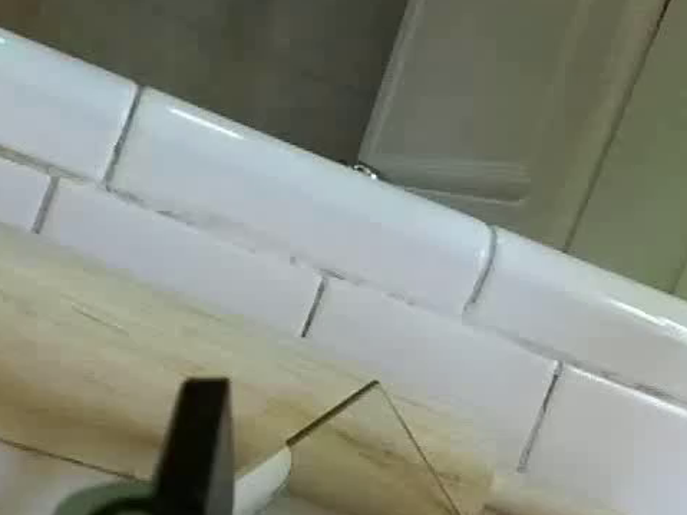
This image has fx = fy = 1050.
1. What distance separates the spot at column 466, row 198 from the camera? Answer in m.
That's 0.875 m.
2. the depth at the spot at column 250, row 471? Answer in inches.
Its depth is about 13.8 in.
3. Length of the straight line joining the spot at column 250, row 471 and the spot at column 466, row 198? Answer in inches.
The distance is about 21.9 in.
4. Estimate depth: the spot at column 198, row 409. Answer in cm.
The camera is 14.4 cm from the spot at column 198, row 409.
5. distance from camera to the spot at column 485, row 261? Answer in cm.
44.2 cm from the camera.
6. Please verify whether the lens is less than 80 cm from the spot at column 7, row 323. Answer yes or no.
Yes
